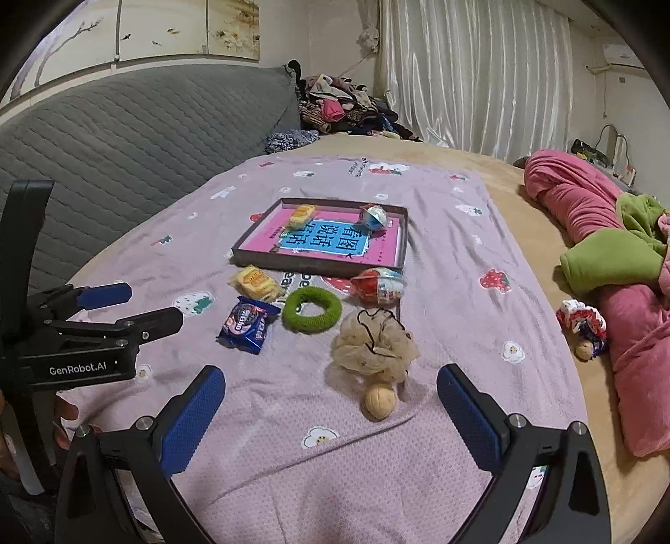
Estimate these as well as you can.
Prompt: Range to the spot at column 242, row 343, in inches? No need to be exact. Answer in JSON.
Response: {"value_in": 12}

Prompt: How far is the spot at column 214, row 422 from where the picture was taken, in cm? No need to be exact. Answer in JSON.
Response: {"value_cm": 22}

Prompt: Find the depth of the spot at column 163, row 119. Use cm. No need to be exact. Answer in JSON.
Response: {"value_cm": 63}

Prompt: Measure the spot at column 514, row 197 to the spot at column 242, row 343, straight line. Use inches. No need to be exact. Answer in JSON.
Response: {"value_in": 38}

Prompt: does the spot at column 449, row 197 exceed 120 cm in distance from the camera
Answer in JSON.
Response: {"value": false}

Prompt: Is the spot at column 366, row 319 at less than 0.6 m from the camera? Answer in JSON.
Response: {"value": true}

